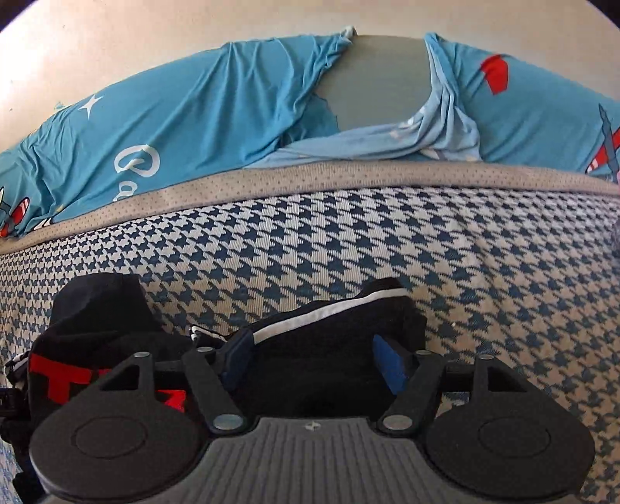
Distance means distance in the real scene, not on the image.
spatial distance the spot at (x=312, y=205) to the spot at (x=227, y=154): 4.9 in
straight-line distance the spot at (x=452, y=135) to the spot at (x=329, y=25): 8.6 in
the spot at (x=241, y=88) camera range: 10.6 in
distance from camera to the spot at (x=452, y=135): 11.1 in
the spot at (x=227, y=154) depth: 12.2 in
the spot at (x=329, y=25) camera distance: 11.1 in
depth reading for the spot at (x=281, y=48): 10.0 in
